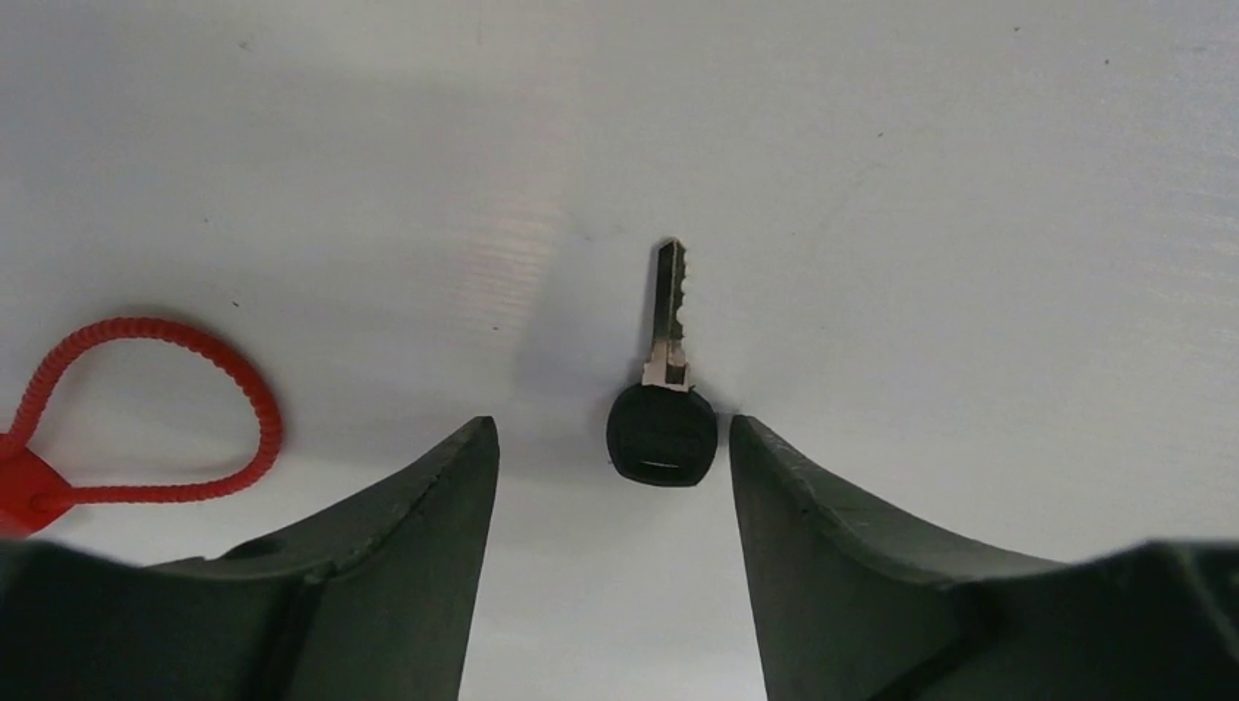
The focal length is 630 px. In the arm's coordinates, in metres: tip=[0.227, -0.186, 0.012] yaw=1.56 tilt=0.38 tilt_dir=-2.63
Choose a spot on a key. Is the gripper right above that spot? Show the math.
Key: pixel (659, 422)
Spot straight below the gripper: (614, 424)
Gap right in the image ≈ 0.011 m
Gap up in the image ≈ 0.002 m
Image right, in the arm's axes = (cos(yaw), sin(yaw)) = (cos(1.56), sin(1.56)) = (0.011, 1.000)
Image up, in the arm's axes = (-sin(yaw), cos(yaw)) = (-1.000, 0.011)
Move = gap right × image right + gap up × image up = 0.011 × (0.011, 1.000) + 0.002 × (-1.000, 0.011) = (-0.002, 0.011) m
Goal = tip + move = (0.227, -0.186) + (-0.002, 0.011) = (0.225, -0.175) m
Distance to move = √((-0.002)² + 0.011²) = 0.011 m
Lined up (within 0.02 m)? 0.011 < 0.02, so yes
